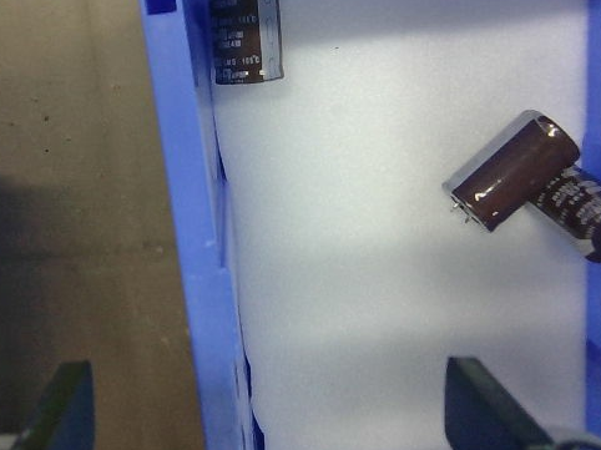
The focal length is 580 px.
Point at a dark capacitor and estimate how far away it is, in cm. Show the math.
Pixel: (513, 168)
Edge pixels: (466, 212), (559, 127)
Size in the image = sqrt((559 - 466)^2 + (212 - 127)^2) = 126 px
Actual size ≈ 5.1 cm
Distance = focal length * actual size / size in the image = 580 * 5.1 / 126 = 23.5 cm
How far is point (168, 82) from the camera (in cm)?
15.9
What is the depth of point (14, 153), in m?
0.29
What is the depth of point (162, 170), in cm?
29.6
